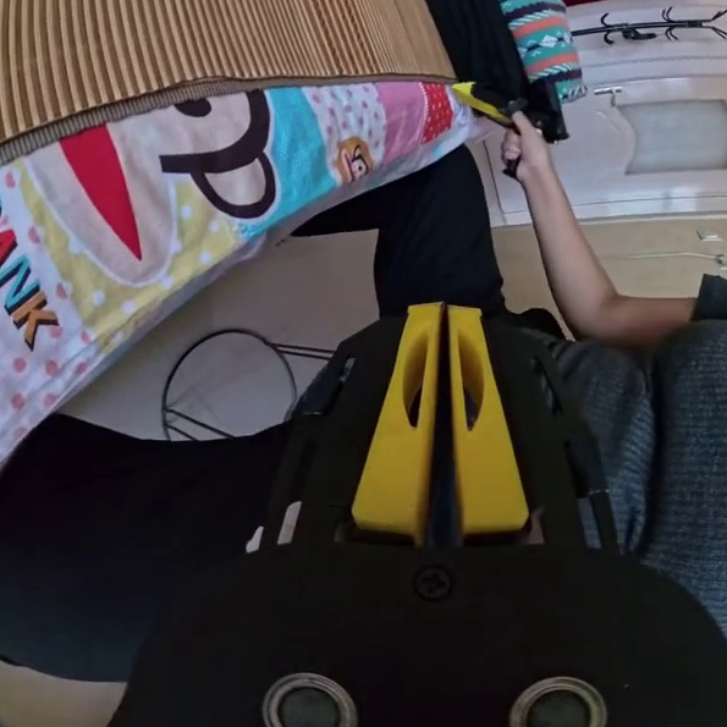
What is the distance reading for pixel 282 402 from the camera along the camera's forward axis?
980mm

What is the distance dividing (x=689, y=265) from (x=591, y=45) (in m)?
1.389

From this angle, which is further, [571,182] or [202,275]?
[571,182]

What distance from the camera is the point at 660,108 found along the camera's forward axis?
1.053 metres

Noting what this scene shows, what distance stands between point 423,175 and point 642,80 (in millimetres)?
1904

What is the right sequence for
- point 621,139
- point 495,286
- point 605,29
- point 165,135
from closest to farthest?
point 165,135 < point 495,286 < point 605,29 < point 621,139

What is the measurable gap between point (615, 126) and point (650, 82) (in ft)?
1.170

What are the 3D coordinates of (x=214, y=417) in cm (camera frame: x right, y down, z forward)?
(-37.2, 13.7, 83.4)

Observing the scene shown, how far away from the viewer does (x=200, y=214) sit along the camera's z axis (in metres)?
0.193

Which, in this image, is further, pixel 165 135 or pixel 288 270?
pixel 288 270

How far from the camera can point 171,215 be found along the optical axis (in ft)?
0.580

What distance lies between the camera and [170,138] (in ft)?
0.524

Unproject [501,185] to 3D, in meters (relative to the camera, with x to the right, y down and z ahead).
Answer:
(0.804, -1.081, 1.780)

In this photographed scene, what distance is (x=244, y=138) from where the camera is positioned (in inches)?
7.92

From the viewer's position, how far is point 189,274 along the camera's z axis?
0.663 ft

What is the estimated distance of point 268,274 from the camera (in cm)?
90.1

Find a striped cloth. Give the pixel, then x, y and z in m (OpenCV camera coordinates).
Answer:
(540, 40), at (0.326, -0.666, 0.438)

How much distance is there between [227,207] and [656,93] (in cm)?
226.9
